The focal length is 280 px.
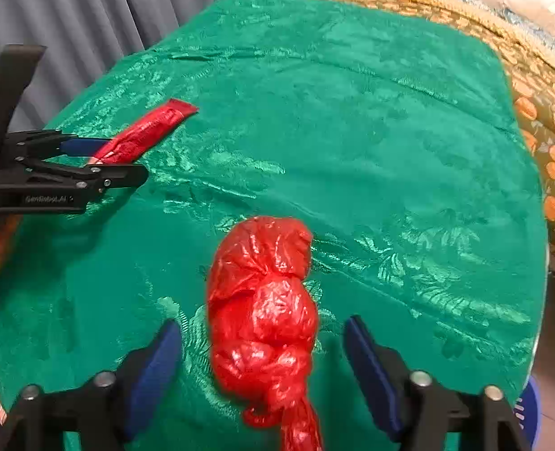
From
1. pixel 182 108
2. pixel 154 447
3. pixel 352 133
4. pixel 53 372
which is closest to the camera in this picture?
pixel 154 447

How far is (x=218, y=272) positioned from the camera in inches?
4.76

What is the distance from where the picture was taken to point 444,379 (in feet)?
0.343

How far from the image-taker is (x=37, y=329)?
0.134 m

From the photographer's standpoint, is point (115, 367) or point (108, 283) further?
point (108, 283)

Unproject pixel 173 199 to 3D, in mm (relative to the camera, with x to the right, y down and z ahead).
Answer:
(-72, -19, 185)

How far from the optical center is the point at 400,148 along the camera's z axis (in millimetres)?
202

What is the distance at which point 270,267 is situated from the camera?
11.7cm

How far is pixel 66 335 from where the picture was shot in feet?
0.432

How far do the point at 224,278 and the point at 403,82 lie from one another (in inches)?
11.78

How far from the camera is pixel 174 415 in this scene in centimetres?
10.6

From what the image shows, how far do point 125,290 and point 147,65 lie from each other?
1.308ft

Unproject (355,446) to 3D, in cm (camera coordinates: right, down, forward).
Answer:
(3.9, 10.0, 9.3)

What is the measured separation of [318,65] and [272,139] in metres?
0.159

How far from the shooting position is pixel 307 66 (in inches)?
11.56

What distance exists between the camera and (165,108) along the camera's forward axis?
232mm

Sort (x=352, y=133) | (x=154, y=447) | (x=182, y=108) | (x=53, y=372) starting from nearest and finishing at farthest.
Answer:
(x=154, y=447)
(x=53, y=372)
(x=352, y=133)
(x=182, y=108)

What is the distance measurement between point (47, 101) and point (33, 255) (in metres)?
1.166

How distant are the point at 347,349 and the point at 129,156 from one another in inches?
8.60

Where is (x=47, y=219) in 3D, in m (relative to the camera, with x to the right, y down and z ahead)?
(-0.218, -0.013, 0.196)

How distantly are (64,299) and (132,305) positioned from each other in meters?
0.065

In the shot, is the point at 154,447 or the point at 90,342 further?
the point at 90,342

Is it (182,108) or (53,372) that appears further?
(182,108)
